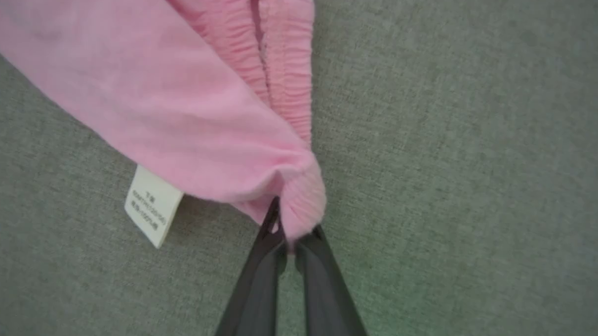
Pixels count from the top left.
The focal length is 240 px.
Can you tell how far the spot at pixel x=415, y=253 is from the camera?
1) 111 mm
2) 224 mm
1

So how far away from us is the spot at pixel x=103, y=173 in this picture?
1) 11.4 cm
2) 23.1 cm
1

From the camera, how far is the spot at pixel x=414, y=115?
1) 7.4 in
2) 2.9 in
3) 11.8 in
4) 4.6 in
4

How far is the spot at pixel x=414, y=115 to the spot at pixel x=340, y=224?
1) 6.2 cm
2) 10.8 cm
1

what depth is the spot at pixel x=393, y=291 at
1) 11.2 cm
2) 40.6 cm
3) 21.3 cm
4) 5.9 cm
1

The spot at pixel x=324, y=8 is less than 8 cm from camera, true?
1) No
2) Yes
1

